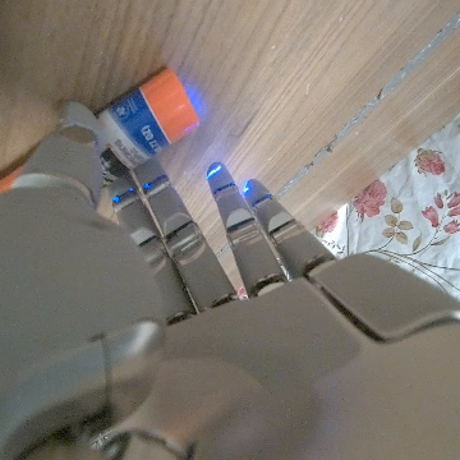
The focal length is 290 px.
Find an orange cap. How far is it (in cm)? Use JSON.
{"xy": [164, 91], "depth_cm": 12.6}
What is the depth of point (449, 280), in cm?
42.6
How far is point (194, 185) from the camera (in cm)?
23.0
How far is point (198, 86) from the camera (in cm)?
15.2
